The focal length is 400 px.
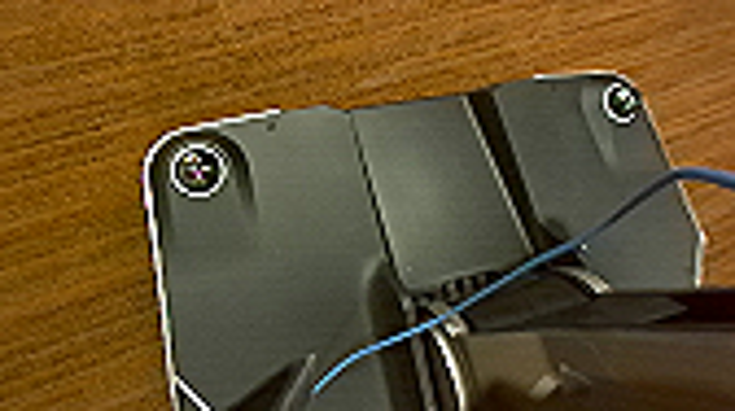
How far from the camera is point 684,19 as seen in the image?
38.38 inches

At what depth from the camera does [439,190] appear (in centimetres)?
48.7

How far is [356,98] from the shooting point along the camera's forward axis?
75.6 cm

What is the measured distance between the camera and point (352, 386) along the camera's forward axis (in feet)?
1.233

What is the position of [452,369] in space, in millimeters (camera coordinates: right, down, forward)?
(68, 130, 314)

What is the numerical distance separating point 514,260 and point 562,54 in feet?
2.011

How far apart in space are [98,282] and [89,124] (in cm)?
25.6

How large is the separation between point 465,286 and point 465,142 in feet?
0.608

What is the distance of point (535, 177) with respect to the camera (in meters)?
0.494

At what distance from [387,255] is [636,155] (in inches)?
14.77

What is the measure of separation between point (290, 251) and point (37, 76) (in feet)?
1.888

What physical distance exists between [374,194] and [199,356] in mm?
242

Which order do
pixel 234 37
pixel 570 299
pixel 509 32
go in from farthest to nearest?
pixel 509 32 > pixel 234 37 > pixel 570 299

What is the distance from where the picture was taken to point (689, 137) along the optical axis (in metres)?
0.924

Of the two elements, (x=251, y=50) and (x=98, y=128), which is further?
(x=251, y=50)

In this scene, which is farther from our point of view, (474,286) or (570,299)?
(474,286)

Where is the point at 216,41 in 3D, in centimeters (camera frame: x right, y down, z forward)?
(-27.0, -29.5, 71.2)

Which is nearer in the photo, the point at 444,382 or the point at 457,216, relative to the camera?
the point at 444,382

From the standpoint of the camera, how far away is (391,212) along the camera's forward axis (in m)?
0.462

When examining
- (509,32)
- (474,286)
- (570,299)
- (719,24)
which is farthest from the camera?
(719,24)

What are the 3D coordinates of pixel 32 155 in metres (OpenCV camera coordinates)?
(-0.527, -0.080, 0.625)

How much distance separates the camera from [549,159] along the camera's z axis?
505 millimetres

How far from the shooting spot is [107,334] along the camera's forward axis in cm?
60.9
